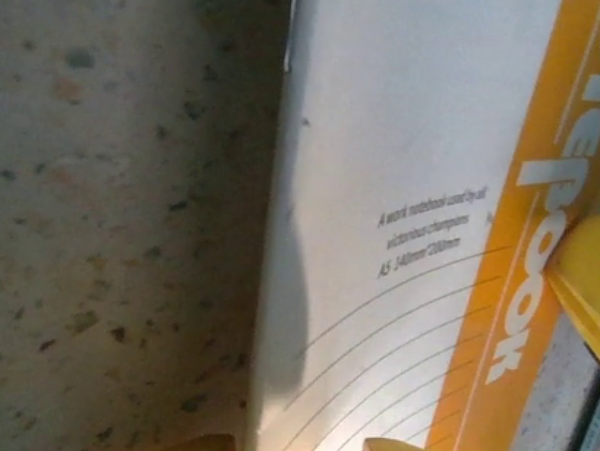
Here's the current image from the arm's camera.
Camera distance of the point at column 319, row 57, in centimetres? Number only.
7.4
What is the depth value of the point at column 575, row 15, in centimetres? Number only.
11.7
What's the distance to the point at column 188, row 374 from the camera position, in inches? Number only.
3.4
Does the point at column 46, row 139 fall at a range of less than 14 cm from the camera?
Yep
